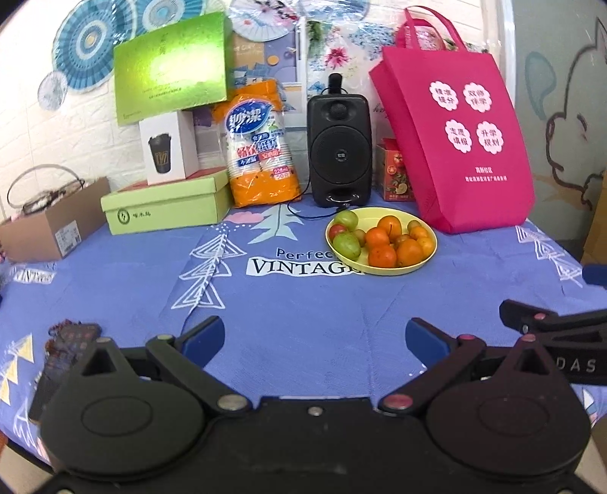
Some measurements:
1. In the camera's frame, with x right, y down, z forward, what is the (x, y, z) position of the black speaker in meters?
[0.051, -0.197, 0.523]
